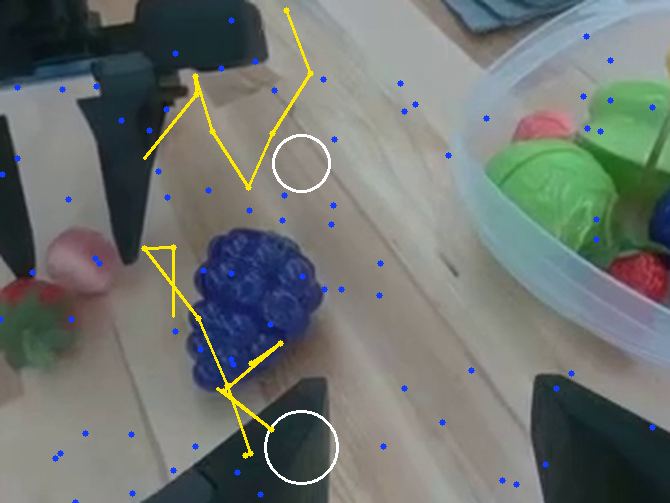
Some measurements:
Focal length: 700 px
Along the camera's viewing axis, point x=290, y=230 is 323 millimeters out.
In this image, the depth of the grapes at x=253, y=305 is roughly 253 millimeters.
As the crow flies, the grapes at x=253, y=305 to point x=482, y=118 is 124 millimeters.
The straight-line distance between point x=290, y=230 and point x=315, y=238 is 14 millimeters.
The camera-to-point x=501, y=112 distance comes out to 302 millimeters.
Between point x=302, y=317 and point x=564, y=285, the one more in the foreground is point x=564, y=285.
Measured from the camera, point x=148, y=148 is 300 millimeters away.
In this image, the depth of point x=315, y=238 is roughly 317 millimeters.
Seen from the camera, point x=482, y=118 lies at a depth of 291 millimeters.
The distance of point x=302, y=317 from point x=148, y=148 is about 103 millimeters.
